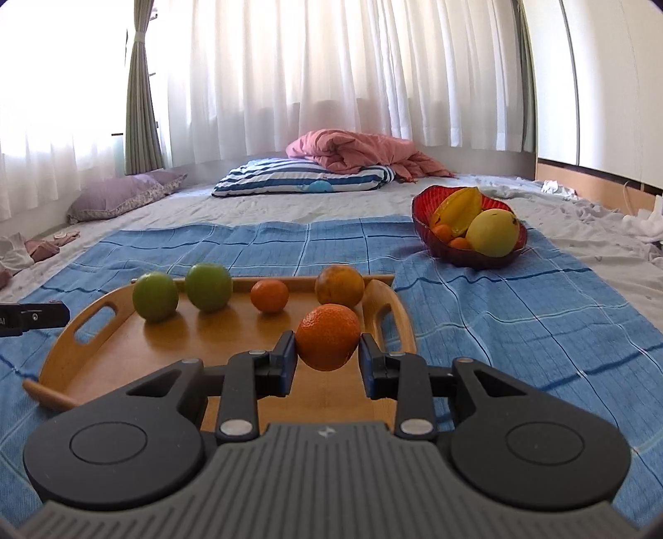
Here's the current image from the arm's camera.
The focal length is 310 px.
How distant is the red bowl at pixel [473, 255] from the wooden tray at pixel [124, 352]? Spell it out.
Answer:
Forty-eight centimetres.
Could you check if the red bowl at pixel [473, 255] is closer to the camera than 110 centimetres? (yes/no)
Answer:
Yes.
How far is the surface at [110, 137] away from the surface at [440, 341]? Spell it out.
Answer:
One hundred eighty-five centimetres.
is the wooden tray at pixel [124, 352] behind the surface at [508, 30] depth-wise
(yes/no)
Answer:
No.
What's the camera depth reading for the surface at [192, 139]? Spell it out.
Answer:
One hundred sixty centimetres.
